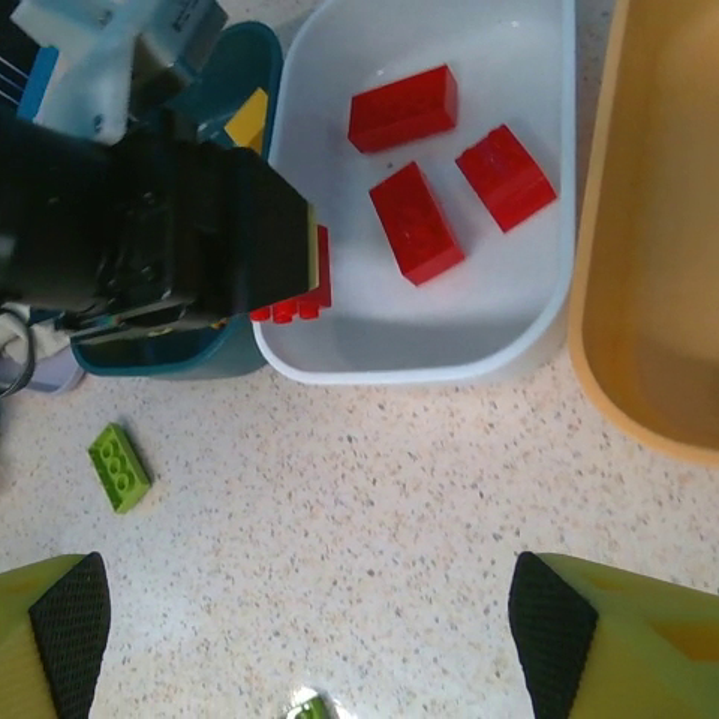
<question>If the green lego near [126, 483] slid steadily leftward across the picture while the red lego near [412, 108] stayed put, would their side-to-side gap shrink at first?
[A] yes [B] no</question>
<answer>[B] no</answer>
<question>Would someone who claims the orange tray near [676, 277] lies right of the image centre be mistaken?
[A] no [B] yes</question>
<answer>[A] no</answer>
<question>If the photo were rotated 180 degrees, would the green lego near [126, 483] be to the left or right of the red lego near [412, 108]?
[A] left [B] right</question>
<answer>[B] right</answer>
